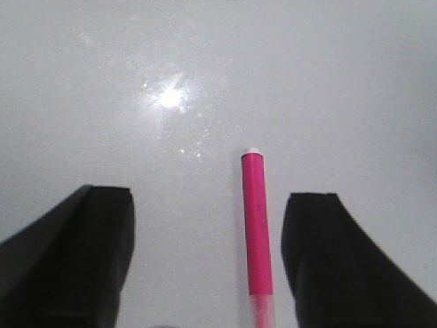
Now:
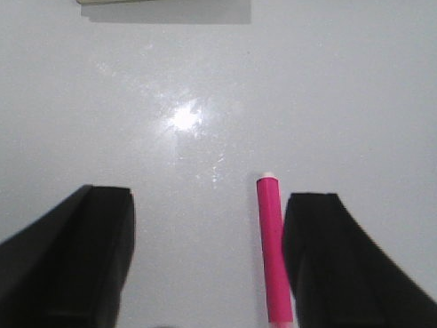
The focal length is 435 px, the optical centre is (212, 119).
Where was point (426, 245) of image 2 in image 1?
[406, 223]
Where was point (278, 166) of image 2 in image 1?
[263, 142]
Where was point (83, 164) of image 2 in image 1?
[66, 136]
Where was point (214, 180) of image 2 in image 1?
[199, 154]
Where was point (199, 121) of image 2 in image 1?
[185, 95]
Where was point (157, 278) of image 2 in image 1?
[139, 251]
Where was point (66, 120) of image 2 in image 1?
[48, 90]
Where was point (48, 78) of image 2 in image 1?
[30, 46]
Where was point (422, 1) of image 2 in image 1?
out of view
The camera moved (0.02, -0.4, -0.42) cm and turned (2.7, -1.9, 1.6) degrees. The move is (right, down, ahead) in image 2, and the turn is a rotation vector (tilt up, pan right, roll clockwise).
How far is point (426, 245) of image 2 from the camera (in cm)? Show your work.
Match in image 1: (406, 223)
Lens distortion: small
Without the rotation = (406, 223) rotated by (-2.7, 1.9, -1.6) degrees = (429, 241)
Disparity in y = 241 - 245 = -4 px, too small to triangulate
Estimated depth: about 29.4 cm
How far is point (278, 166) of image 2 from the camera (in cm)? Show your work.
Match in image 1: (263, 142)
Lens distortion: small
Without the rotation = (263, 142) rotated by (-2.7, 1.9, -1.6) degrees = (279, 161)
Disparity in y = 161 - 166 = -5 px, too small to triangulate
Estimated depth: about 32.6 cm
